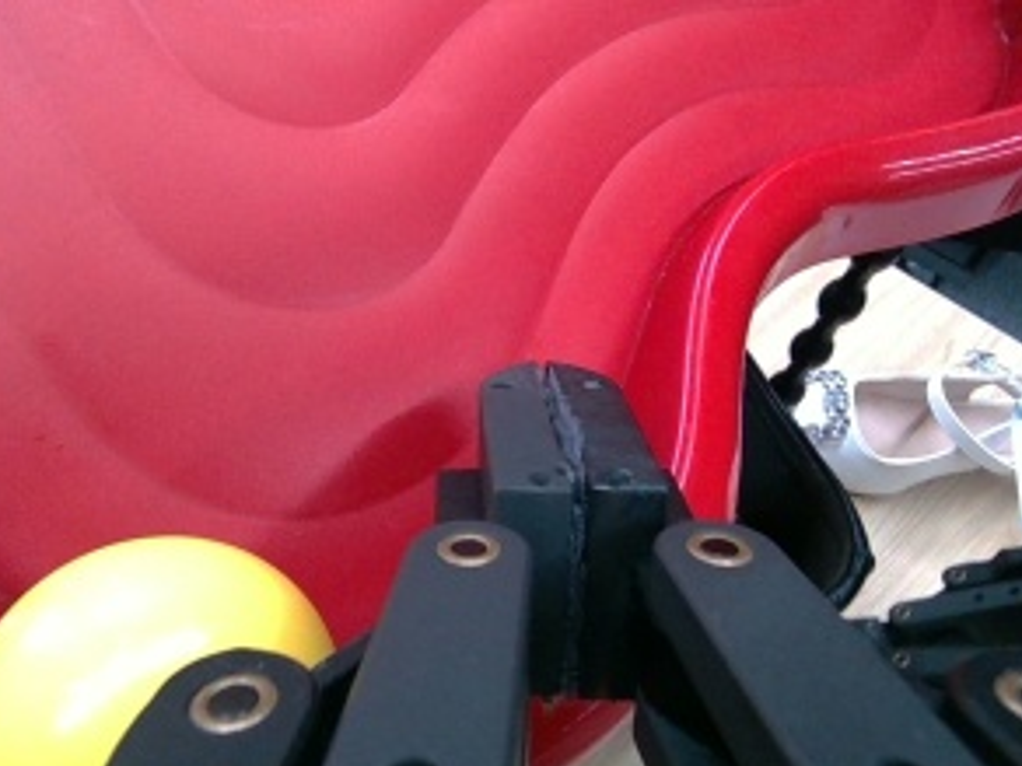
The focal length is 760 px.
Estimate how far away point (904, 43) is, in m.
0.172
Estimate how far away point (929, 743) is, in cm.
5.0
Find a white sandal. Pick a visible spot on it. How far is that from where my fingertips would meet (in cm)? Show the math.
Where the fingertips would meet: pixel (537, 433), depth ≈ 11.2 cm
White sandal: pixel (904, 428), depth ≈ 47.4 cm
Forward = object depth - fingertip depth = 47.4 - 11.2 = 36.2 cm
Right of the fingertips ≈ 26.3 cm
Down from the fingertips ≈ 0.3 cm
Straight-line distance = sqrt(forward^2 + right^2 + down^2) = sqrt(36.2^2 + 26.3^2 + 0.3^2) = 44.7 cm
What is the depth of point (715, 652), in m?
0.060
